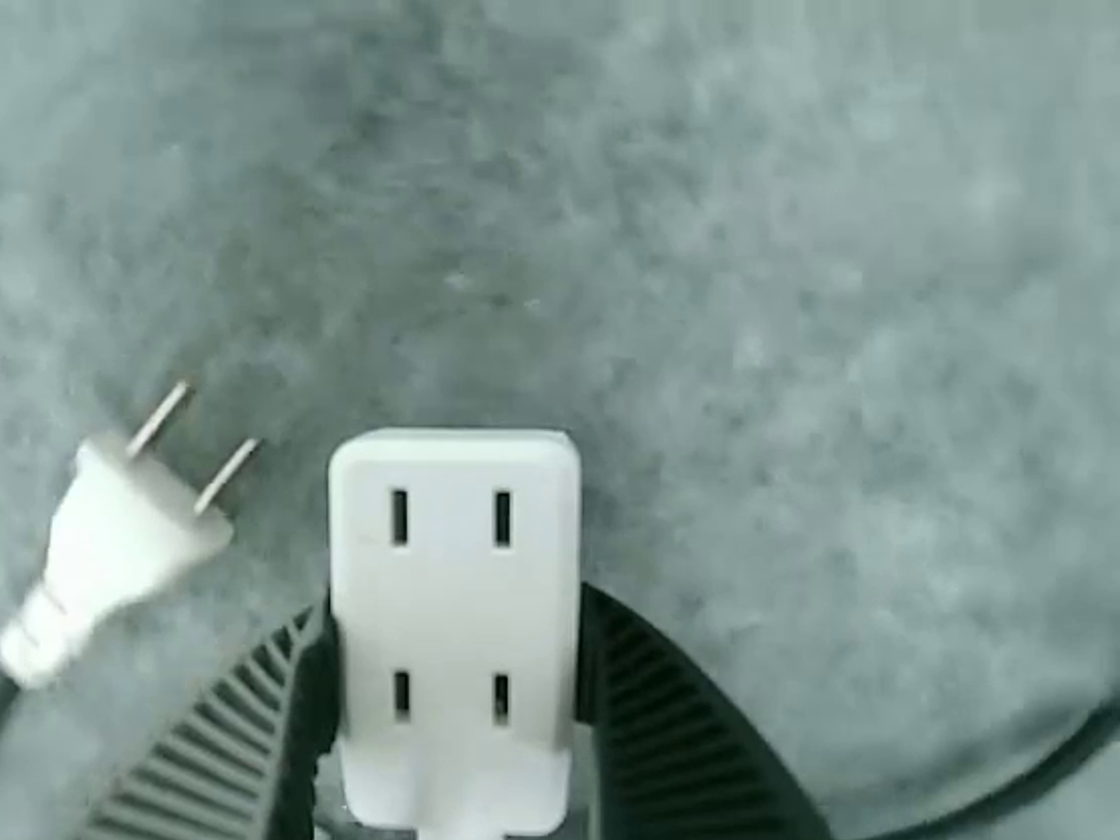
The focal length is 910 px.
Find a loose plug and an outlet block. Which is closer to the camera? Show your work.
Loose plug: pixel (135, 532), depth ≈ 14.3 cm
Outlet block: pixel (452, 575), depth ≈ 11.1 cm
Comparison: 11.1 < 14.3
Closer to the camera: outlet block
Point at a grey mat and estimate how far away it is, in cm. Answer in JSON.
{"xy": [798, 242], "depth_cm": 12.4}
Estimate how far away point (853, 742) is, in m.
0.134
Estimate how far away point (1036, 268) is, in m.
0.121
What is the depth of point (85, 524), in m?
0.144
